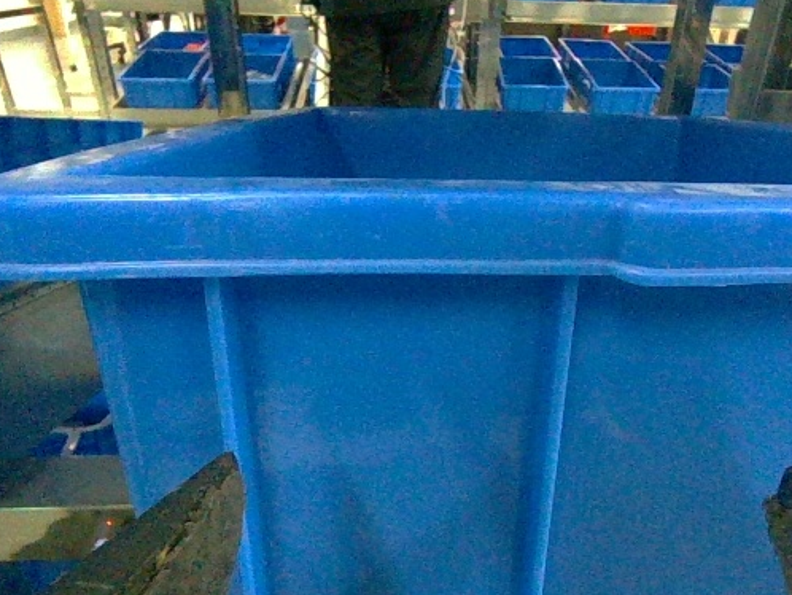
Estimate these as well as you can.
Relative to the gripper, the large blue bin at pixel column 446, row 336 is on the left.
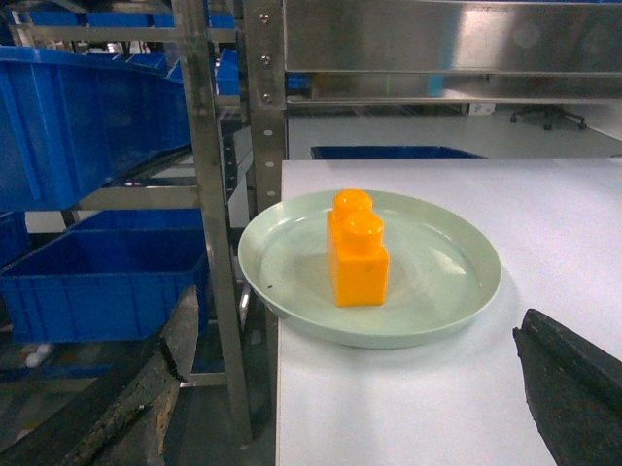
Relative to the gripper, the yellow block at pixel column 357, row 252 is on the right.
